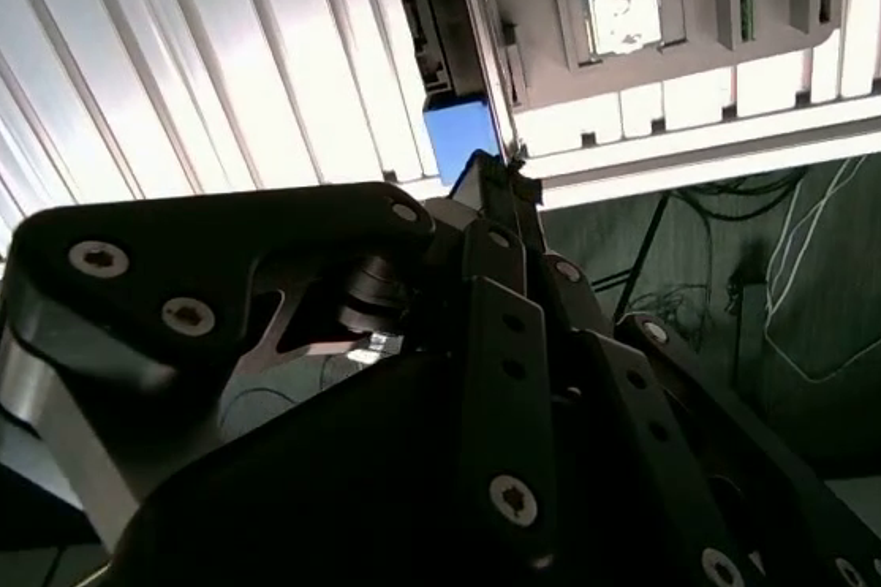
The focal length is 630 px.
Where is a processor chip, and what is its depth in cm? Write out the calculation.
Pixel: (622, 5)
Edges: (587, 20), (658, 11)
Size in the image = sqrt((658 - 587)^2 + (20 - 11)^2) = 72 px
Real size: about 3.5 cm
Depth = focal length * real size / size in the image = 630 * 3.5 / 72 = 30.6 cm
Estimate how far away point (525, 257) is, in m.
0.134
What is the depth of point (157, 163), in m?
0.380
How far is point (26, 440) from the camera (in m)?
0.079
